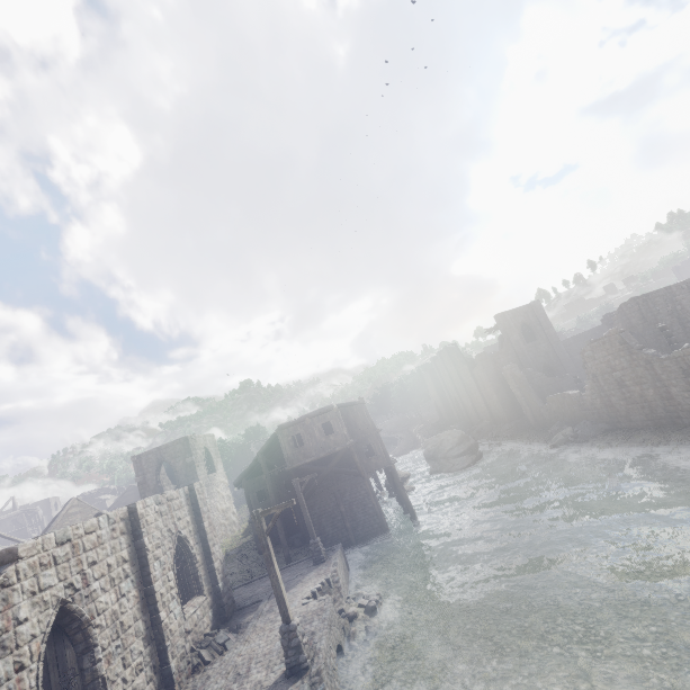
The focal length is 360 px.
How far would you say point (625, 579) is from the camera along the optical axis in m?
13.1

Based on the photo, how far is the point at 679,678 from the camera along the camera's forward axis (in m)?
8.80

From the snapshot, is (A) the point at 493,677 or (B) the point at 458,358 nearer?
(A) the point at 493,677

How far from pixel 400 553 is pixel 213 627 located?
11346 mm

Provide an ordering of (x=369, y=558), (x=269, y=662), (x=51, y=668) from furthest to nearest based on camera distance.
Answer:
(x=369, y=558)
(x=269, y=662)
(x=51, y=668)

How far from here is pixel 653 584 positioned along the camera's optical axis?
12.2 meters

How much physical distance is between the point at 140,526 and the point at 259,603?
26.9 feet

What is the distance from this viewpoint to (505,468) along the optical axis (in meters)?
33.1

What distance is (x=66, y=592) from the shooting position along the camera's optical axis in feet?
34.4

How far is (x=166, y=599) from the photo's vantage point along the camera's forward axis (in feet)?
45.5

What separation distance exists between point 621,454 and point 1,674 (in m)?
30.8

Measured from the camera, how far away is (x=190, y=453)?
35.5 meters

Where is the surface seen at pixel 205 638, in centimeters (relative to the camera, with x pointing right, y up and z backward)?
(-590, -1247, -1535)

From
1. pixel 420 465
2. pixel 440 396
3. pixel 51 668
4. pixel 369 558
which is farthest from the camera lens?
pixel 440 396

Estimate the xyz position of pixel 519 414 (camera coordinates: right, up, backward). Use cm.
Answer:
(2120, -862, -4372)

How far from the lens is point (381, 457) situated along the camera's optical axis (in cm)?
2815

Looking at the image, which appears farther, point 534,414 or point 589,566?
point 534,414

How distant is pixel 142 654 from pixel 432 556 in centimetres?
1471

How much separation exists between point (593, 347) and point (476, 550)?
1810cm

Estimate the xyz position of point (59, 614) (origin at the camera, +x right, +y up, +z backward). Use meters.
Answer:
(-8.07, -7.63, -10.27)

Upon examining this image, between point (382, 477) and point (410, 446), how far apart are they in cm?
2020

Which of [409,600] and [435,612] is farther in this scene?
[409,600]

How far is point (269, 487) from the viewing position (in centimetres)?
2756
